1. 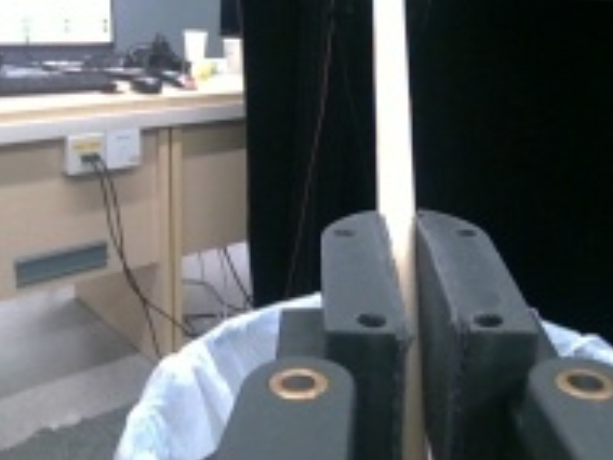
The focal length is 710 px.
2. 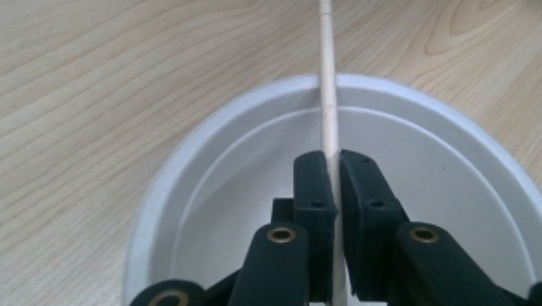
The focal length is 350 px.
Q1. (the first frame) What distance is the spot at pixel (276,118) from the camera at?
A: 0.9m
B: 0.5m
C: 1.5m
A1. C

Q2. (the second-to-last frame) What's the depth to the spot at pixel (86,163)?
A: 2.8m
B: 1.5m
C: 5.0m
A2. B

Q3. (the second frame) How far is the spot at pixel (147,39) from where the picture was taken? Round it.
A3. 0.2m.

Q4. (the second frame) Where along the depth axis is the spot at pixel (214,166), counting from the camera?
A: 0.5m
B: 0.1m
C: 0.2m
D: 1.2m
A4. B

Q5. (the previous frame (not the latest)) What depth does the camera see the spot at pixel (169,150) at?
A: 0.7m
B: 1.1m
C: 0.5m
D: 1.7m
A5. D

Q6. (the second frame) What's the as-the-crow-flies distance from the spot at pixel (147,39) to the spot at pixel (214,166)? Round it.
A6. 0.1m.

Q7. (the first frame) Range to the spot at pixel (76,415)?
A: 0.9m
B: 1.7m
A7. B

